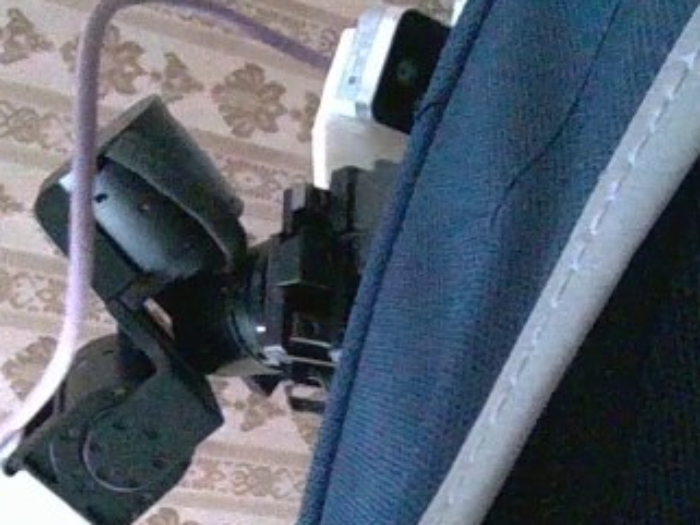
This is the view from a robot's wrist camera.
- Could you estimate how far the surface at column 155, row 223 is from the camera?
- 333 millimeters
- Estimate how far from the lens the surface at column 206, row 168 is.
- 347 millimeters
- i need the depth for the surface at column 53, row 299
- 752 millimeters
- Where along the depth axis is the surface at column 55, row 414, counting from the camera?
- 350 millimeters
